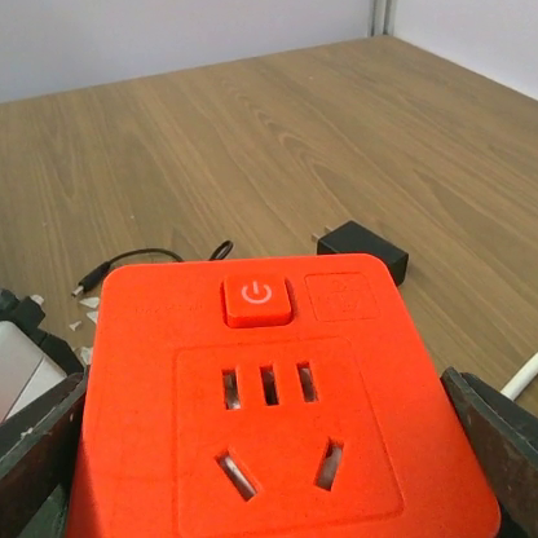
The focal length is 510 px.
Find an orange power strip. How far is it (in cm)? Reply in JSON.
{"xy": [267, 398], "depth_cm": 8.0}
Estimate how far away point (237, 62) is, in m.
0.672
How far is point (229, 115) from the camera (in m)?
0.539
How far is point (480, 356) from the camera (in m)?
0.283
